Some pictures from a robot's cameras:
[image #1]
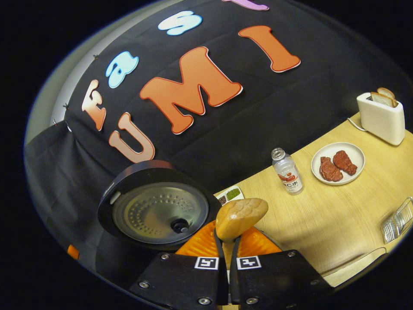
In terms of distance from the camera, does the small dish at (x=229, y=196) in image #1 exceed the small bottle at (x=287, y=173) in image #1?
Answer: Yes
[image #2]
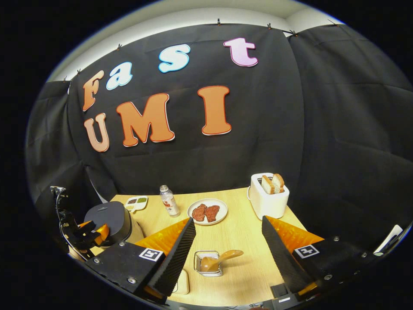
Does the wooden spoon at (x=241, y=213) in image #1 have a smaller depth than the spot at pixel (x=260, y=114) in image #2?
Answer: Yes
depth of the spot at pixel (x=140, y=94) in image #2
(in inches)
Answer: 26.5
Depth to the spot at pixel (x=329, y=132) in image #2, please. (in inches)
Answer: 20.1
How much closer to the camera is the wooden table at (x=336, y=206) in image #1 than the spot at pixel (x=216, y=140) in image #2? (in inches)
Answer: 21.3
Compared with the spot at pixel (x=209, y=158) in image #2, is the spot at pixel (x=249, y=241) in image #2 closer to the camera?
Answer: Yes
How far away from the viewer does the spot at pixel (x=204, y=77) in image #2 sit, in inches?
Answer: 25.6
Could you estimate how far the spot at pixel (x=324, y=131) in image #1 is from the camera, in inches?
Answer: 19.9
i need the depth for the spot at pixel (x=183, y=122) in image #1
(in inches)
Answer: 23.8
